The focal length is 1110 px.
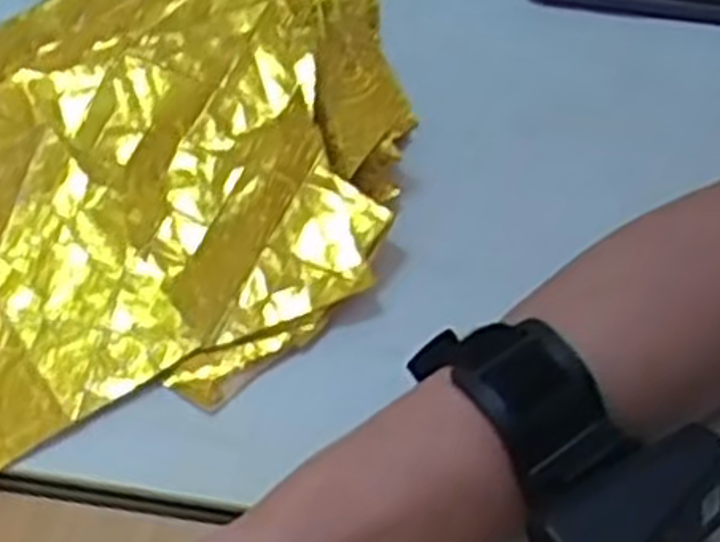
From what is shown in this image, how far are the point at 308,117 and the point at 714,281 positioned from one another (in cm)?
19.0

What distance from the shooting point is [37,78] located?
0.50 m

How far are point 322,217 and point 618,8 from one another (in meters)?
0.21

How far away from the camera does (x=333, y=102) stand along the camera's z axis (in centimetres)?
48.1

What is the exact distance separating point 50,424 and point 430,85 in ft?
0.83

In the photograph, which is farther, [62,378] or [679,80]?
[679,80]

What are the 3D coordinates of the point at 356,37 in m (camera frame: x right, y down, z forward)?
(-0.002, -0.113, 0.538)

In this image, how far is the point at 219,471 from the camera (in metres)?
0.40

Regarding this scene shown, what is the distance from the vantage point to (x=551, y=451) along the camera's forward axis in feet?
1.15

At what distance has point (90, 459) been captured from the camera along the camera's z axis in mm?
408

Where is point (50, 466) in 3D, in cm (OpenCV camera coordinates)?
(-11.3, 7.1, 40.9)

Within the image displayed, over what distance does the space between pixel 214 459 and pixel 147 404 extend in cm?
3.6

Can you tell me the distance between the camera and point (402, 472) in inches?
13.32

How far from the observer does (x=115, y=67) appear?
0.50 meters

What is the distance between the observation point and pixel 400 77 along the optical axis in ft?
1.81

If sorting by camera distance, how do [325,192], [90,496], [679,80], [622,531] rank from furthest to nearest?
[679,80] → [325,192] → [90,496] → [622,531]

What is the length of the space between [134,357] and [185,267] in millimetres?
41

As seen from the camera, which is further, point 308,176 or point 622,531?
point 308,176

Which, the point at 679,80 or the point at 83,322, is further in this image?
the point at 679,80

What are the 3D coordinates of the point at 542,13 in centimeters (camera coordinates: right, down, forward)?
(9.3, -13.1, 56.3)

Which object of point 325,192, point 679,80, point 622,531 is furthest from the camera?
point 679,80

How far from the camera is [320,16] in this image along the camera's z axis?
0.53 m

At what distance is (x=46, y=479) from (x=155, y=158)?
145 mm
